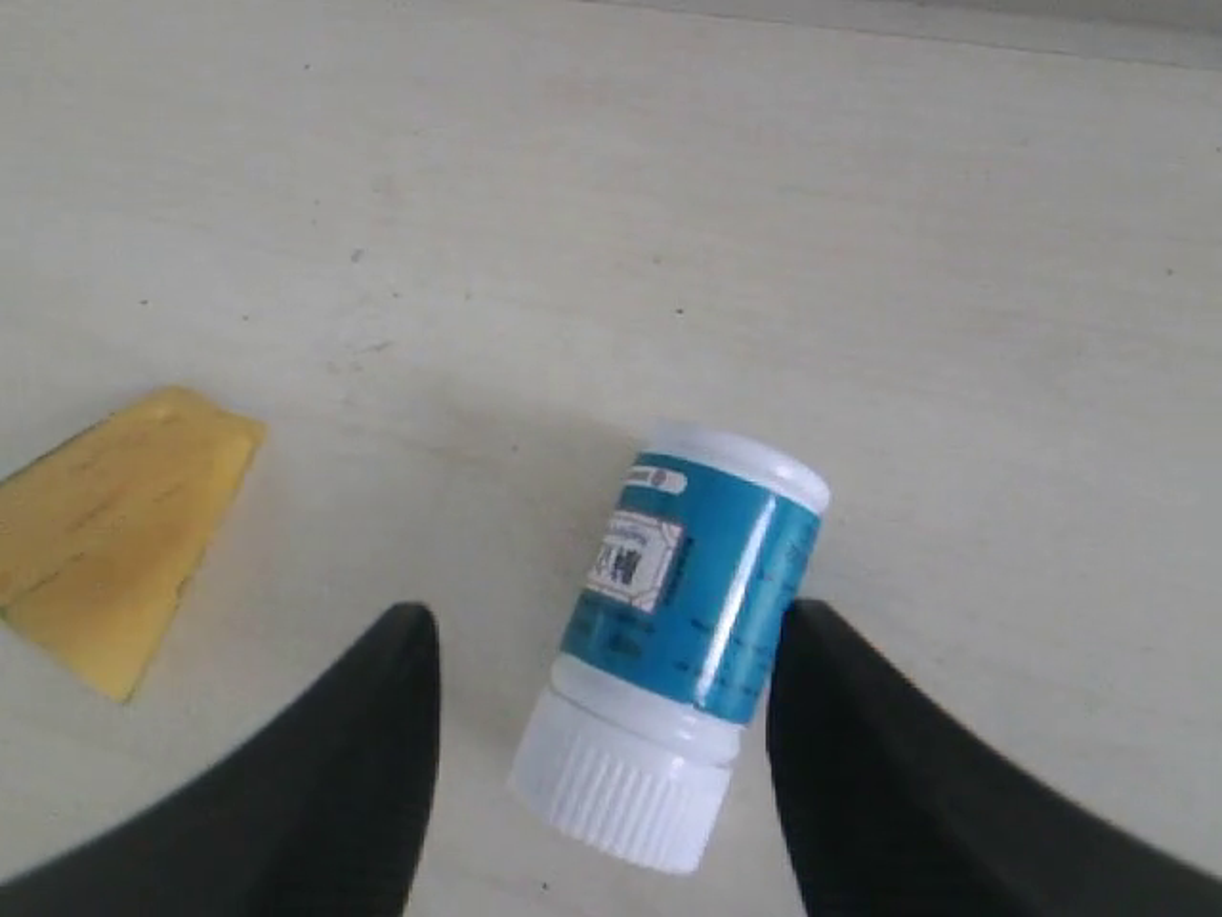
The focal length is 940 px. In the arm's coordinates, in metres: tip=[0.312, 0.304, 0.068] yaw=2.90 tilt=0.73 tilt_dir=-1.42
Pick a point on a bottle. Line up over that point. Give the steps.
Bottle: at (697, 595)
Spot straight below the gripper: (665, 674)
Gap right in the image ≈ 0.005 m
Gap up in the image ≈ 0.013 m
Image right, in the arm's axes = (cos(yaw), sin(yaw)) = (cos(2.90), sin(2.90)) = (-0.971, 0.239)
Image up, in the arm's axes = (-sin(yaw), cos(yaw)) = (-0.239, -0.971)
Move = gap right * image right + gap up * image up = 0.005 * (-0.971, 0.239) + 0.013 * (-0.239, -0.971) = (-0.008, -0.011) m
New position = tip + move = (0.312, 0.304) + (-0.008, -0.011) = (0.304, 0.293) m
Distance to move = sqrt((-0.008)^2 + (-0.011)^2) = 0.014 m
Lined up already (within 0.02 m)? 0.014 < 0.02, so yes
